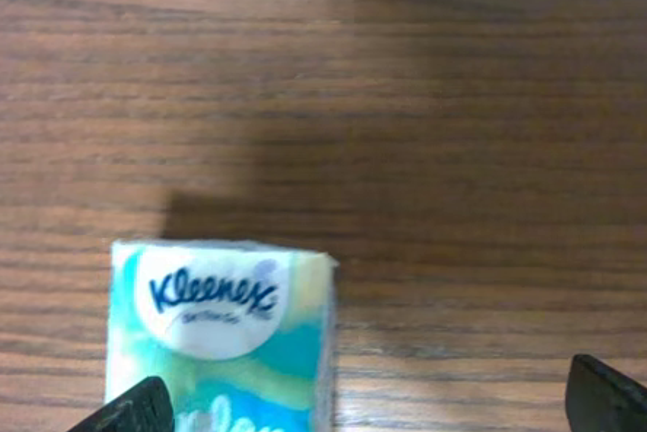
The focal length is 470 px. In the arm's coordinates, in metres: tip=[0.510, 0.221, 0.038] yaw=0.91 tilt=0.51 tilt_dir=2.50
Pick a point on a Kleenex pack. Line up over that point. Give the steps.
Kleenex pack: at (220, 362)
Going straight down, the gripper lands at: (355, 370)
Gap right in the image ≈ -0.028 m
Gap up in the image ≈ 0.009 m
Image right, in the arm's axes = (cos(yaw), sin(yaw)) = (cos(0.91), sin(0.91)) = (0.614, 0.790)
Image up, in the arm's axes = (-sin(yaw), cos(yaw)) = (-0.790, 0.614)
Move = gap right × image right + gap up × image up = -0.028 × (0.614, 0.790) + 0.009 × (-0.790, 0.614) = (-0.024, -0.017) m
New position = tip + move = (0.510, 0.221) + (-0.024, -0.017) = (0.486, 0.204) m
Length of the move = √((-0.024)² + (-0.017)²) = 0.029 m
Lined up before the move (within 0.02 m)? 0.029 ≥ 0.02, so no
